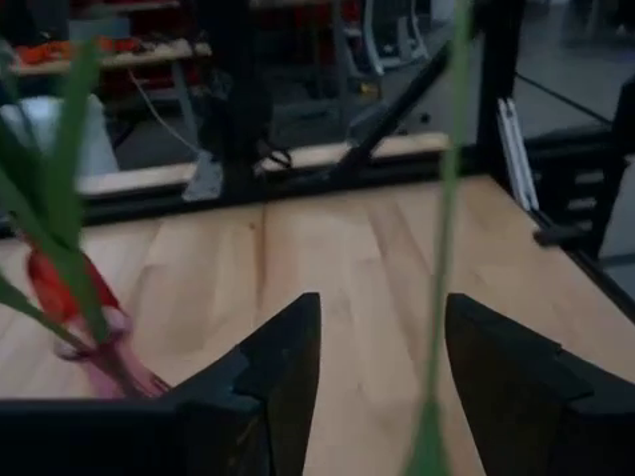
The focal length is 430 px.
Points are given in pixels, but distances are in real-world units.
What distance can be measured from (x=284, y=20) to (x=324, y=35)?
299mm

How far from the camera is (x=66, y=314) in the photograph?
1.402ft

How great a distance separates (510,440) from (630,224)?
7.512 ft

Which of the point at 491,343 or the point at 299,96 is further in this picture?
the point at 299,96

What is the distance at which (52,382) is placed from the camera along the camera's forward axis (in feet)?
1.296

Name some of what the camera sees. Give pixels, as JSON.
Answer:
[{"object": "stem", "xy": [444, 238]}]

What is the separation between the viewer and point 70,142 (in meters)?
0.152

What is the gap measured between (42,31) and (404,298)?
10.884ft

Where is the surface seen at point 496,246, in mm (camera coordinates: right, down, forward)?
(205, 9, 478)

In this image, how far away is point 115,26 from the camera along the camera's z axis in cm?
278.6

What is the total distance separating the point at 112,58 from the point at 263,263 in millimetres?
2366

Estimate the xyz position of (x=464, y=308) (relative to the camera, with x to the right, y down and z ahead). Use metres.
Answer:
(0.033, 0.016, 0.093)

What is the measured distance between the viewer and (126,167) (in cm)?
288.2

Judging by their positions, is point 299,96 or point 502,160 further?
point 299,96

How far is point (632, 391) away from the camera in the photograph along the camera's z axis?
58 millimetres

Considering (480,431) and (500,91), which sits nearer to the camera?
(480,431)

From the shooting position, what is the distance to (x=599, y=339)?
35.0 cm

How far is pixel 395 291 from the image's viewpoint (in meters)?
0.436
